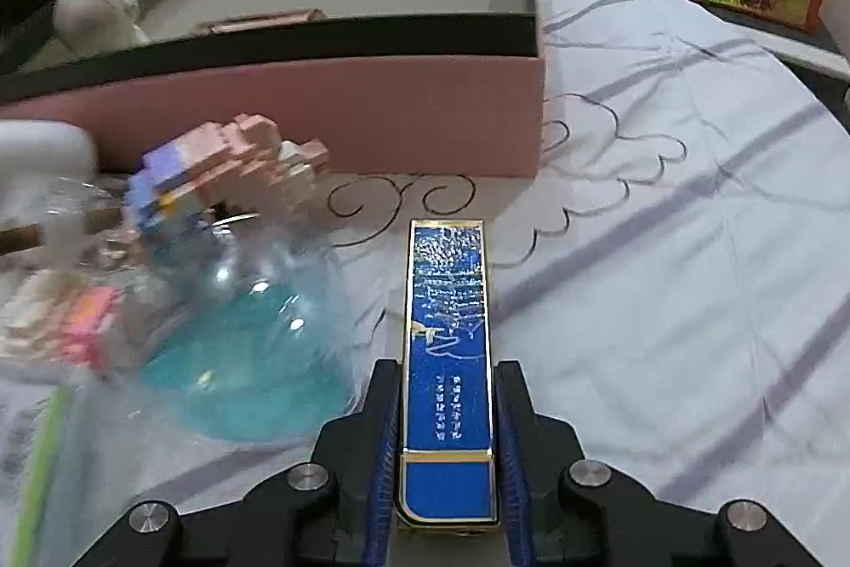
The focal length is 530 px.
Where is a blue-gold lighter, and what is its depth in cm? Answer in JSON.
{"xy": [446, 490], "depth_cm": 9.1}
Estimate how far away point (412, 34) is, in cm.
14.5
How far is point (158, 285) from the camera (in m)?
0.136
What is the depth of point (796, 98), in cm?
20.5
